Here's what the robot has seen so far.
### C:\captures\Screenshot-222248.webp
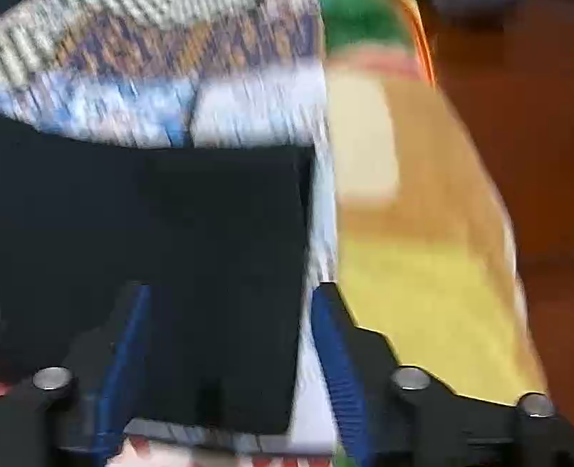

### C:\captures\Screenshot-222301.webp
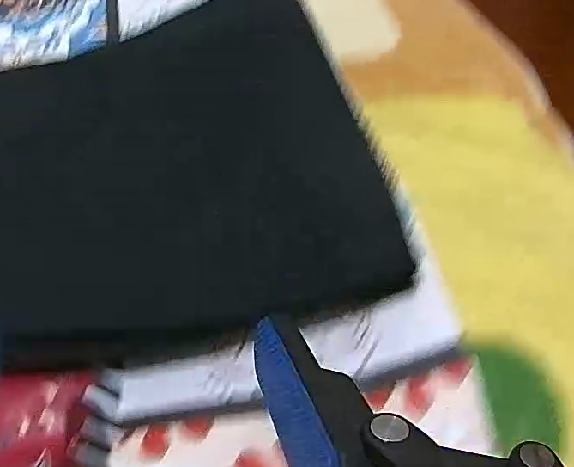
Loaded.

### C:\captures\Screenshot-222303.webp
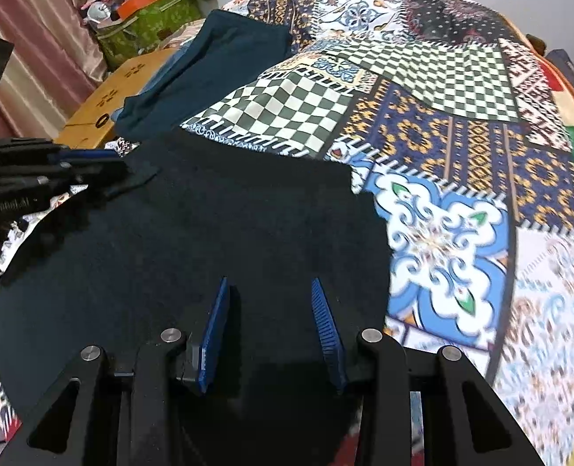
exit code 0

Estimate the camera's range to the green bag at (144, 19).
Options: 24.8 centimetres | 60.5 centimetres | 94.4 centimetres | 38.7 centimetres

94.4 centimetres

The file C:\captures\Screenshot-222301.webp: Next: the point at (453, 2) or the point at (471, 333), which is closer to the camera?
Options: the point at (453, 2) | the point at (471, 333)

the point at (471, 333)

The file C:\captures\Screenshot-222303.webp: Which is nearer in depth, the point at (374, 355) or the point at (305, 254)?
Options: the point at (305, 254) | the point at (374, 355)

the point at (374, 355)

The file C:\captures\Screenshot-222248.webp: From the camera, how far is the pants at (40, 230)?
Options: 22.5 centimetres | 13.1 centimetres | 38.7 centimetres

22.5 centimetres

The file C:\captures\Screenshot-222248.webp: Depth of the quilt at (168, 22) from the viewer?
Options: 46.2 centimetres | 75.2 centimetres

46.2 centimetres

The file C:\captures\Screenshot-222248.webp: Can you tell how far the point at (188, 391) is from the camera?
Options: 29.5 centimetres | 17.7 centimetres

17.7 centimetres

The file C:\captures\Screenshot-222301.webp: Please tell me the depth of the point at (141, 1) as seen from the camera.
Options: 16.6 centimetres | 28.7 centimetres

28.7 centimetres

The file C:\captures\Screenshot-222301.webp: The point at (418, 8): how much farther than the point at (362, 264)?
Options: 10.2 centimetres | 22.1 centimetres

10.2 centimetres

